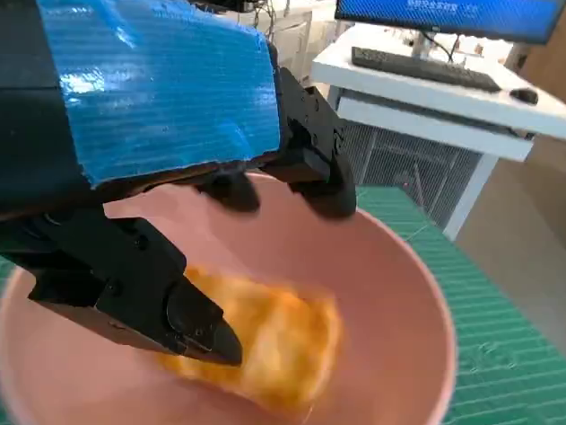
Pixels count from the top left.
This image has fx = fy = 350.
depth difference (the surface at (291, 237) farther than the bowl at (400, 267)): 42mm
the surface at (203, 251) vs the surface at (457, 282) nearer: the surface at (203, 251)
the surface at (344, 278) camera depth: 236mm
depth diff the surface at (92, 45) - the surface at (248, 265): -201mm
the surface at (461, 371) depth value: 252mm
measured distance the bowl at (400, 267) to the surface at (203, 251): 133mm
